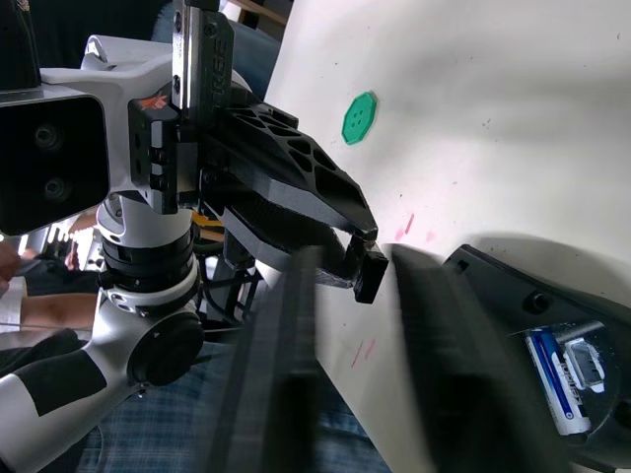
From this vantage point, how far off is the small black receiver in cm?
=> The camera sees the small black receiver at a depth of 11 centimetres.
